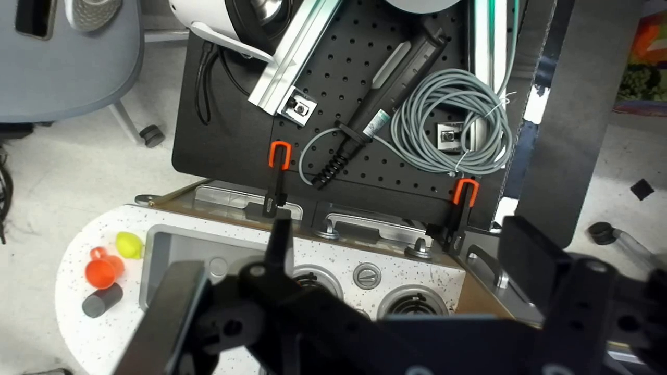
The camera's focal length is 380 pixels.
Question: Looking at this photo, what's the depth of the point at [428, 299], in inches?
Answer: around 28.0 in

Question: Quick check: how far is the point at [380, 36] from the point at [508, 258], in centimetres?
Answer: around 41.8 cm

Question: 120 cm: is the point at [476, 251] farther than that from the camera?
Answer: no

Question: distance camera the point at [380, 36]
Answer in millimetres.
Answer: around 503 mm

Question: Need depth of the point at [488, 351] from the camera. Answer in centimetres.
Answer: around 8.4 cm

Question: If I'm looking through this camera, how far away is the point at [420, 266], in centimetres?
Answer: around 71.1 cm

